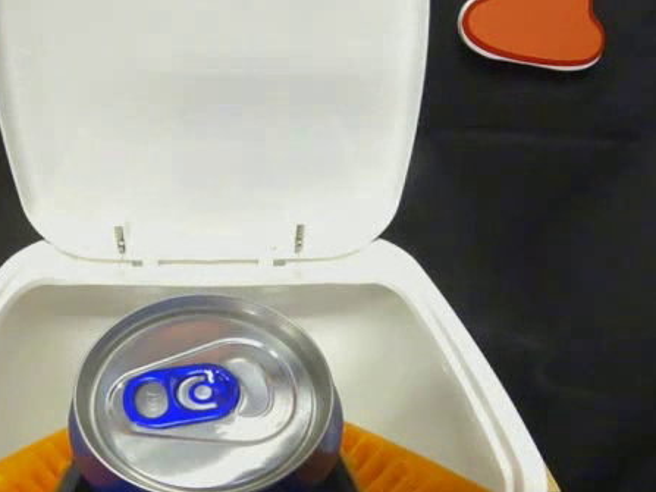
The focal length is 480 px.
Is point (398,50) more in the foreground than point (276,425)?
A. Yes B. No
B
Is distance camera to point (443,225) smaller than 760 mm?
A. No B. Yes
B
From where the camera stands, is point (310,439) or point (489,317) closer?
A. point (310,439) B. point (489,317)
A
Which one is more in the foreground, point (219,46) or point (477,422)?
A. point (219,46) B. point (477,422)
B
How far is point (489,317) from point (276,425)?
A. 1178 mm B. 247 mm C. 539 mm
C
